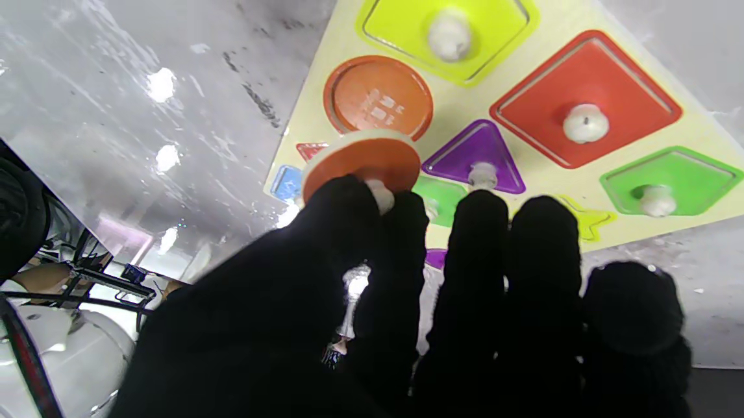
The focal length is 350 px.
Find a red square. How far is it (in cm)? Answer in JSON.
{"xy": [589, 74], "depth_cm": 11.5}
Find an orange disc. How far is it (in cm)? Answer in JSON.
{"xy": [376, 92], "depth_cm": 14.3}
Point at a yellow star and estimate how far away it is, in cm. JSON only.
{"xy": [593, 219], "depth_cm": 18.4}
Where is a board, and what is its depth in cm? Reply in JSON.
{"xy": [558, 105], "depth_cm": 12.7}
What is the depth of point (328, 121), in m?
0.165
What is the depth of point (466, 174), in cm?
17.5
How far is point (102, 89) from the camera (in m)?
0.195
